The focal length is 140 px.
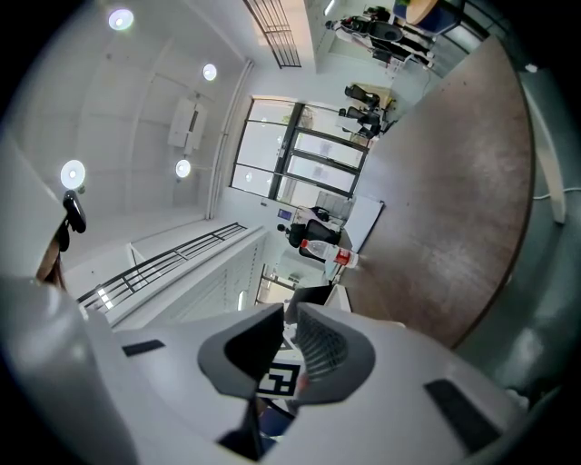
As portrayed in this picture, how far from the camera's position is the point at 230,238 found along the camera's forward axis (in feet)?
10.45

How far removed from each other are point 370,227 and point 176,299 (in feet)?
7.71

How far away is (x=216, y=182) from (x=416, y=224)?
5.22m

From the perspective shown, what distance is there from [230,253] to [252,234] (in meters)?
1.19

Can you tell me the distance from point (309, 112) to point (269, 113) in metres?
1.31

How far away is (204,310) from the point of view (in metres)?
2.64

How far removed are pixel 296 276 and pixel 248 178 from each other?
3.65 m

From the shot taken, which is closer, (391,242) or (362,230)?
(391,242)

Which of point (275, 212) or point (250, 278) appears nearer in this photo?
point (275, 212)

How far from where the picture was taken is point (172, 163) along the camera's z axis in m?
2.97

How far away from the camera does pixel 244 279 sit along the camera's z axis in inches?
176.56

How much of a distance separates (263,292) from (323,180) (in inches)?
191.34

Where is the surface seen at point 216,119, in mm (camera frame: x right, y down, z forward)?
(-2364, -3637, 3206)

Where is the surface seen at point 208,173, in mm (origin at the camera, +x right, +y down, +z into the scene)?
(-2867, -2143, 4036)

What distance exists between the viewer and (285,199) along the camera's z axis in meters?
4.31

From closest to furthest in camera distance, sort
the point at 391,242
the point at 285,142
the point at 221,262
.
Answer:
the point at 391,242
the point at 221,262
the point at 285,142

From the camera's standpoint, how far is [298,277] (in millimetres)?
4233

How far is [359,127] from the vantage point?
75.63 inches

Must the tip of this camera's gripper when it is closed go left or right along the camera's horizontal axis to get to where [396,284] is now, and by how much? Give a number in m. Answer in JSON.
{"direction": "right", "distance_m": 0.227}

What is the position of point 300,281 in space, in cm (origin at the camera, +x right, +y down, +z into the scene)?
(25.4, 145.8, 424.8)

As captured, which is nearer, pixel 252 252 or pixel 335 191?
pixel 335 191

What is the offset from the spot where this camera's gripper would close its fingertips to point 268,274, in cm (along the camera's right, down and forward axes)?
(-90.3, 145.0, 498.2)

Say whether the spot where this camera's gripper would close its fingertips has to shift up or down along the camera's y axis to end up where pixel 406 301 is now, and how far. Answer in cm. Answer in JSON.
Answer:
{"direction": "down", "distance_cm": 6.8}

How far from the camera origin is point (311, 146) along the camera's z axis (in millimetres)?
3681

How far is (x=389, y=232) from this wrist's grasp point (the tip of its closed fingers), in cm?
35.8

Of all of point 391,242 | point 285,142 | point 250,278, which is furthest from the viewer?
point 250,278

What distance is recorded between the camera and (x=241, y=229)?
173.87 inches
